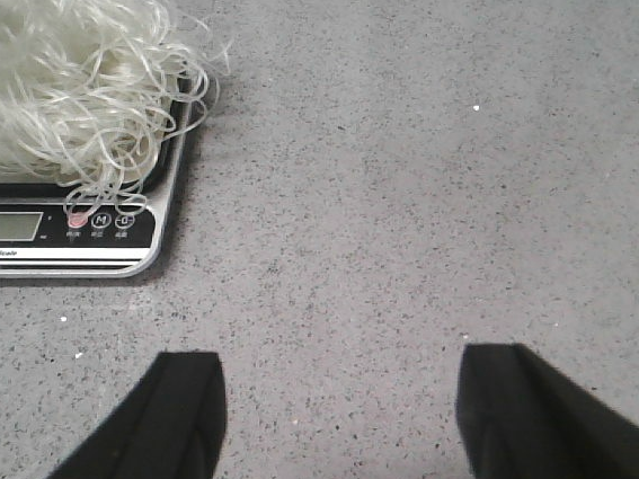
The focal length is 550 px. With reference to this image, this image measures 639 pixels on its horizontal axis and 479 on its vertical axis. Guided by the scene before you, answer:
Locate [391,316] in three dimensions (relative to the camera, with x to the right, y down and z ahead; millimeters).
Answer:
(43, 45, 327)

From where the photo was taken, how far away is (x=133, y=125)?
352 millimetres

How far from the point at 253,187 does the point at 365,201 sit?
79 millimetres

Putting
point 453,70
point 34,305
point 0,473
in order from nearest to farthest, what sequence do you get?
point 0,473 → point 34,305 → point 453,70

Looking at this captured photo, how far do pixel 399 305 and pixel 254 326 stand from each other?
87mm

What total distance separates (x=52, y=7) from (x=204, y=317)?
0.203m

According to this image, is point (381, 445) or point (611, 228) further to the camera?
point (611, 228)

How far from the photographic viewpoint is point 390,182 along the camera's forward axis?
0.388 m

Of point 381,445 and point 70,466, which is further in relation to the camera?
point 381,445

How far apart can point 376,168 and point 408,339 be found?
13.4 centimetres

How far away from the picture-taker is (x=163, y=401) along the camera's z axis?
9.2cm

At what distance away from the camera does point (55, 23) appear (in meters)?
0.331

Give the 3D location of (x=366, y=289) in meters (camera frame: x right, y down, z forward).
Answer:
(0.029, 0.030, 0.338)

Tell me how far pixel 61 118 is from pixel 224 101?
0.143m

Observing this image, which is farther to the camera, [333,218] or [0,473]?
[333,218]

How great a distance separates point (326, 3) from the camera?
0.519 meters

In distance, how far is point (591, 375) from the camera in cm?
30.2

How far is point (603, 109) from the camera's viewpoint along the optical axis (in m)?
0.424

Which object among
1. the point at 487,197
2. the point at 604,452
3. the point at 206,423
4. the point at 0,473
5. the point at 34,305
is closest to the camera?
the point at 604,452

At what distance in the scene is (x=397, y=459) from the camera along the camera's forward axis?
11.03 inches

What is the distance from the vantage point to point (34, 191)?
354mm

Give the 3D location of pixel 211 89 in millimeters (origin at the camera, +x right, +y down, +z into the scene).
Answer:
(-87, -121, 451)

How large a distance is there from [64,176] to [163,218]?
0.067 meters
